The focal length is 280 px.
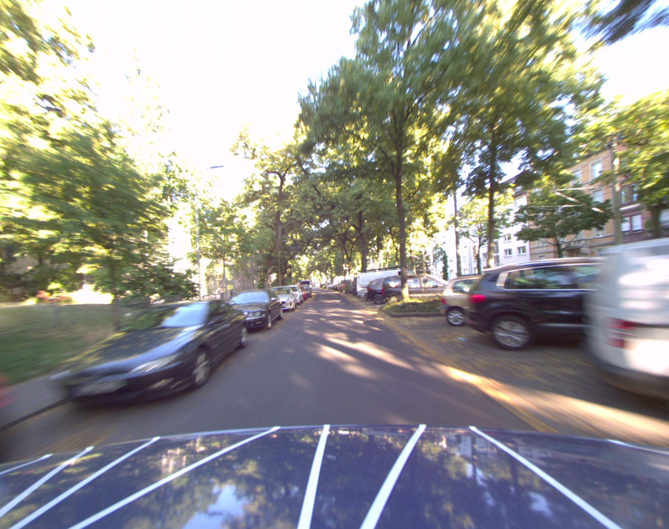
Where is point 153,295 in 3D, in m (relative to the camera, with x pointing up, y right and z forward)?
(-1.61, -9.47, 14.47)

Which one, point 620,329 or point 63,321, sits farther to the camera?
point 63,321

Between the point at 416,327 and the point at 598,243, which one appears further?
the point at 598,243

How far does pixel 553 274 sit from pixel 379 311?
857 cm

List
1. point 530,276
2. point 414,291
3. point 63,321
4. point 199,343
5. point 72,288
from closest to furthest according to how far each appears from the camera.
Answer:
point 199,343, point 530,276, point 63,321, point 414,291, point 72,288

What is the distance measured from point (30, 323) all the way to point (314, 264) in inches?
2722

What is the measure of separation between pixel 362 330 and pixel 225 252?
378 inches

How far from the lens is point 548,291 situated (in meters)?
5.23

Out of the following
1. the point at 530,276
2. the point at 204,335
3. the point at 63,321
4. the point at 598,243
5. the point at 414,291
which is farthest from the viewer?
the point at 598,243

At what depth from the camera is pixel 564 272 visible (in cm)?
520

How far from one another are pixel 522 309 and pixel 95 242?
10.6 meters

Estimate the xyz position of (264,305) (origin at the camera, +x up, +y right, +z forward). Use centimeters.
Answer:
(-151, -255, 1010)

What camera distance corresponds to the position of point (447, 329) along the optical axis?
338 inches

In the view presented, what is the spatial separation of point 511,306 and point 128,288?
16196 mm

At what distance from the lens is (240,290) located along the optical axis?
93.9 ft

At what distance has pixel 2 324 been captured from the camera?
315 inches

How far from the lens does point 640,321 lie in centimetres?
272

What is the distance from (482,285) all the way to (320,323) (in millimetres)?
6811

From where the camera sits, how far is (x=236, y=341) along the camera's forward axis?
20.6 feet

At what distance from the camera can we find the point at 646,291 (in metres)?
2.79

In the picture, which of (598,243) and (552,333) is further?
(598,243)

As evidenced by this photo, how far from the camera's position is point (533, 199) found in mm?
26463

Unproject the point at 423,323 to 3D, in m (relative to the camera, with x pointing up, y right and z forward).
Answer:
(-2.08, 3.08, 9.84)
